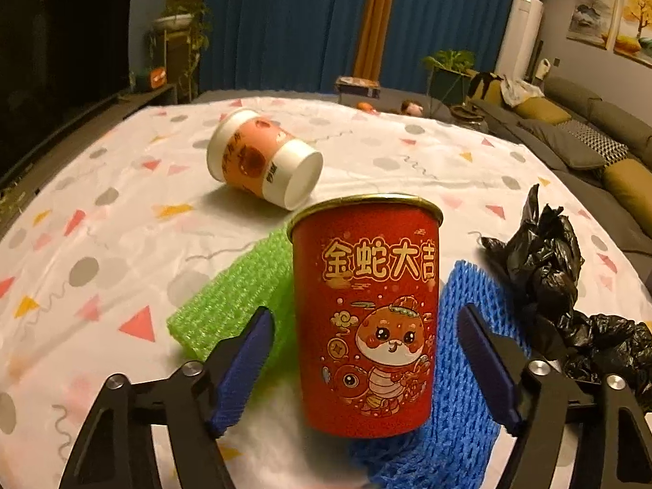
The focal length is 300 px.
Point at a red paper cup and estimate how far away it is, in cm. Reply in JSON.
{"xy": [365, 253], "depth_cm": 9.3}
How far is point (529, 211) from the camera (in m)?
0.197
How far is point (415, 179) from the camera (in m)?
0.312
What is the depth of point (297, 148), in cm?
20.7
